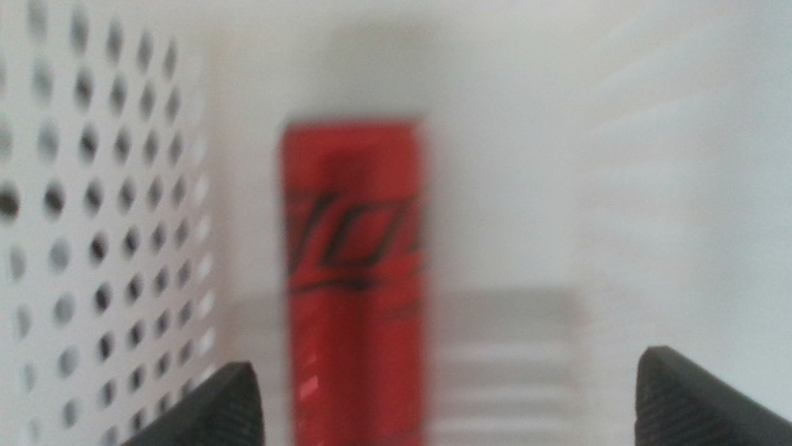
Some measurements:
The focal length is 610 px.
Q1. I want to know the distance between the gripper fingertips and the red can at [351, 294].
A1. Approx. 3 in.

